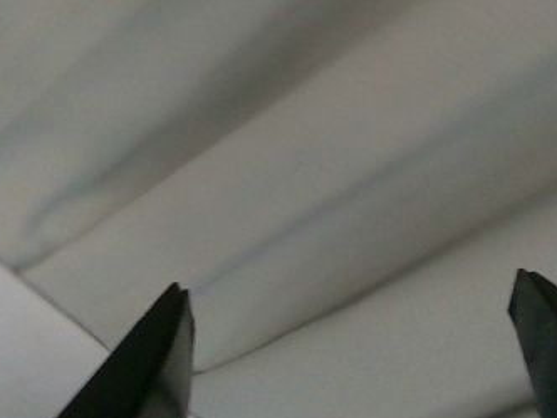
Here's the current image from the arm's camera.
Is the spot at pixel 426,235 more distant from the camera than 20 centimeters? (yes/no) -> Yes
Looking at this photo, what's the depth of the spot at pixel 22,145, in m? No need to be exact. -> Around 0.36 meters
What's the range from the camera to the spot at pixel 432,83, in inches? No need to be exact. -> Around 10 inches
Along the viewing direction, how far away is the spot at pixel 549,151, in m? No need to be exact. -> Around 0.32 meters
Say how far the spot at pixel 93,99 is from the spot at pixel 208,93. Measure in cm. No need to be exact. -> Around 6 centimeters
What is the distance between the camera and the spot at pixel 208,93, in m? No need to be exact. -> Around 0.32 meters
